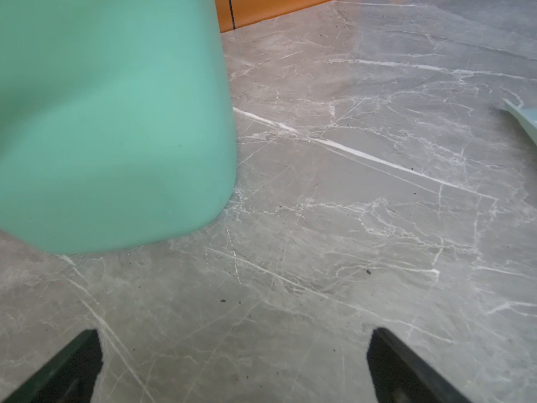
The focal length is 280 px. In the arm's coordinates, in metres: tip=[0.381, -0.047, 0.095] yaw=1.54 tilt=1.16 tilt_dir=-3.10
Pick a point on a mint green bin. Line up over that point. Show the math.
Mint green bin: pixel (83, 112)
Going straight down, the gripper lands at: (258, 381)
Offset right in the image ≈ -0.054 m
Offset up in the image ≈ 0.074 m
Image right, in the arm's axes = (cos(yaw), sin(yaw)) = (cos(1.54), sin(1.54)) = (0.031, 1.000)
Image up, in the arm's axes = (-sin(yaw), cos(yaw)) = (-1.000, 0.031)
Move = offset right · image right + offset up · image up = -0.054 · (0.031, 1.000) + 0.074 · (-1.000, 0.031) = (-0.076, -0.052) m
Target = tip + move = (0.381, -0.047) + (-0.076, -0.052) = (0.305, -0.099) m
Length of the move = √((-0.076)² + (-0.052)²) = 0.092 m
Lined up before moving (within 0.02 m)? 0.092 ≥ 0.02, so no
